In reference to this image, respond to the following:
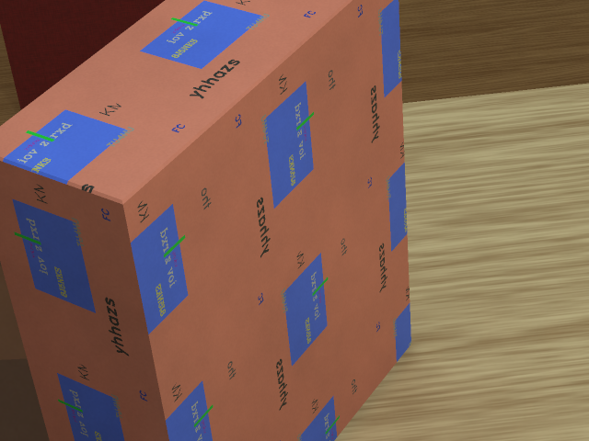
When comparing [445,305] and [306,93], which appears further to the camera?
[445,305]

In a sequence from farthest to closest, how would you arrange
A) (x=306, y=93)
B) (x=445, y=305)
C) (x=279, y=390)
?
1. (x=445, y=305)
2. (x=279, y=390)
3. (x=306, y=93)

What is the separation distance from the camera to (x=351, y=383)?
581 millimetres

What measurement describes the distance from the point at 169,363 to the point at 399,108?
15.2cm

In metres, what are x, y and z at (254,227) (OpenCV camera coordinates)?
(-0.014, 0.002, 0.474)

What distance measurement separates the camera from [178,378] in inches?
18.11

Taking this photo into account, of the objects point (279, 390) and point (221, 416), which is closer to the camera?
point (221, 416)

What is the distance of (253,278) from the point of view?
484 mm

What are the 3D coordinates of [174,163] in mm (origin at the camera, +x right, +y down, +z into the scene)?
(-36, -17, 421)

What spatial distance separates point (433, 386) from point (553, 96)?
0.765ft

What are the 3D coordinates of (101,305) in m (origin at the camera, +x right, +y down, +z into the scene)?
(-0.061, 0.027, 0.442)

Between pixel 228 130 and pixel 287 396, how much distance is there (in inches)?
5.26

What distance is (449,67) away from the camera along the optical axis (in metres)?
2.174

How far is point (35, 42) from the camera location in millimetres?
2060

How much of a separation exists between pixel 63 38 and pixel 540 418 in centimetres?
157.7

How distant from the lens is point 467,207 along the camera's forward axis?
701 mm

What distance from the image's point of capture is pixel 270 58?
459 mm

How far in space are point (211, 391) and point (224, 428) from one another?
22 millimetres

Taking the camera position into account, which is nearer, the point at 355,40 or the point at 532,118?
the point at 355,40

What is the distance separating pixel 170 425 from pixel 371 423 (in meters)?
0.148

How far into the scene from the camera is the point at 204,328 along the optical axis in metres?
0.465

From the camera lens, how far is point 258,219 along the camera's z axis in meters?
0.474

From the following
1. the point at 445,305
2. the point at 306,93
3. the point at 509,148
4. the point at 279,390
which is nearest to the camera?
the point at 306,93
